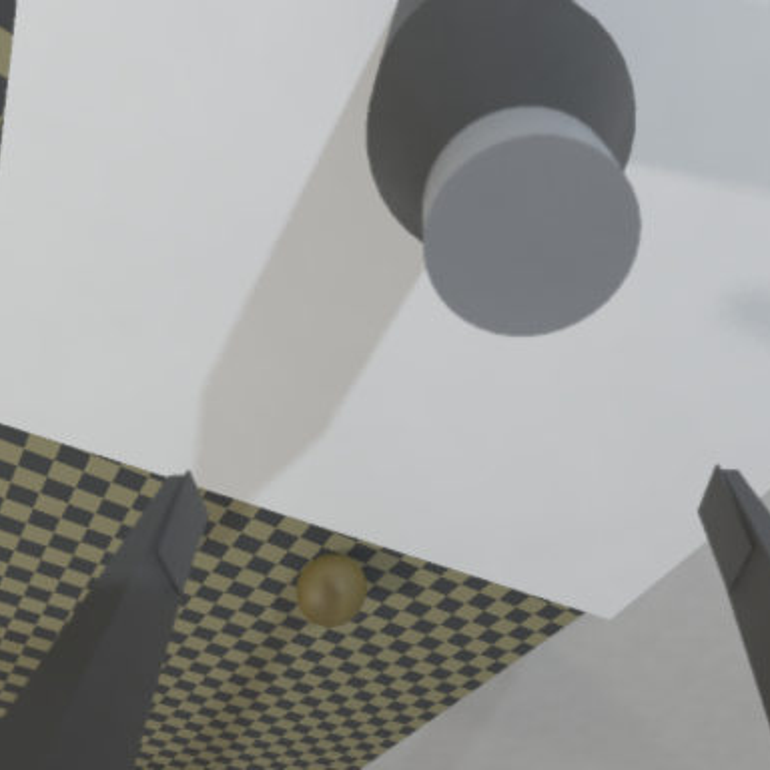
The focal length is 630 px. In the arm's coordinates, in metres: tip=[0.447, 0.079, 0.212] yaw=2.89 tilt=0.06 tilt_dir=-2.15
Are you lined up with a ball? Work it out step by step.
Ball: pixel (331, 590)
Spot straight below the gripper: (438, 196)
Gap right in the image ≈ -0.063 m
Gap up in the image ≈ -0.205 m
Image right, in the arm's axes = (cos(yaw), sin(yaw)) = (cos(2.89), sin(2.89)) = (-0.969, 0.249)
Image up, in the arm's axes = (-sin(yaw), cos(yaw)) = (-0.249, -0.969)
Move = gap right × image right + gap up × image up = -0.063 × (-0.969, 0.249) + (-0.205) × (-0.249, -0.969) = (0.112, 0.183) m
New position = tip + move = (0.447, 0.079) + (0.112, 0.183) = (0.559, 0.262) m
Distance to move = √(0.112² + 0.183²) = 0.215 m
Lined up (within 0.02 m)? 0.215 ≥ 0.02, so no
